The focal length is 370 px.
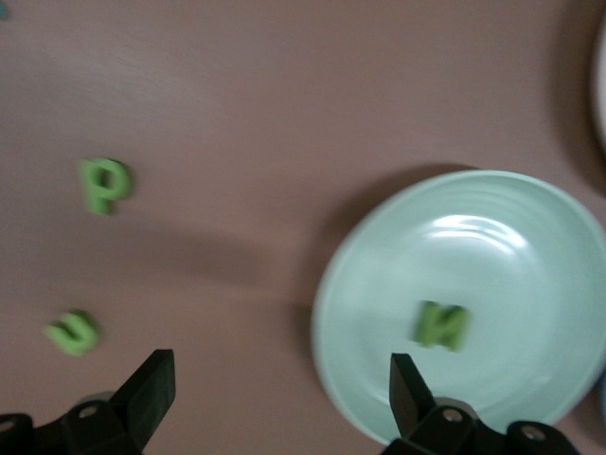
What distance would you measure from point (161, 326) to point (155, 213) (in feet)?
0.254

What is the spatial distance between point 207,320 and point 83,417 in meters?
0.149

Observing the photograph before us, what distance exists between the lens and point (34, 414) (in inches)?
10.07

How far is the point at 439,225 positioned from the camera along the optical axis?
0.783ft

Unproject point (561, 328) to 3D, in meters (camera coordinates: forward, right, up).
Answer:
(0.256, 0.180, -0.068)

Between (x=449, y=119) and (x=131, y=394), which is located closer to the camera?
(x=131, y=394)

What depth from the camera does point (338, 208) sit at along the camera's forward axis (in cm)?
23.9

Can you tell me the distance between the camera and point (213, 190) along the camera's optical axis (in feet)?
0.758

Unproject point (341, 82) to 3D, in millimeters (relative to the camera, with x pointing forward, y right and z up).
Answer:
(222, 21, 90)

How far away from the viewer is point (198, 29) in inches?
8.30

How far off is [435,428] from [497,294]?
0.603 feet

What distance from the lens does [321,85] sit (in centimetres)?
22.2

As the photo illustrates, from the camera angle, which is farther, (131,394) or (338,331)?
(338,331)

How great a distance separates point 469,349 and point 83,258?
0.270 meters

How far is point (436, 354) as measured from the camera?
0.260 m

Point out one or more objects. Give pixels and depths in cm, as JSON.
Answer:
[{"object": "green plate", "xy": [529, 228], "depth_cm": 23.9}]

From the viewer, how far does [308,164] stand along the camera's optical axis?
23.1 centimetres

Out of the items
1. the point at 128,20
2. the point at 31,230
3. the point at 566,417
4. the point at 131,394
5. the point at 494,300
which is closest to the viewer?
the point at 131,394
